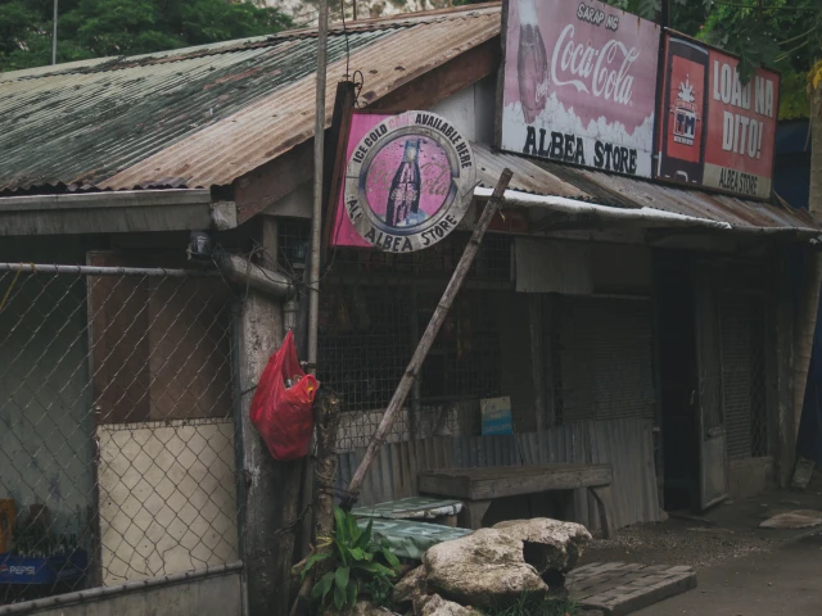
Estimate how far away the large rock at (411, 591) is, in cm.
628.1
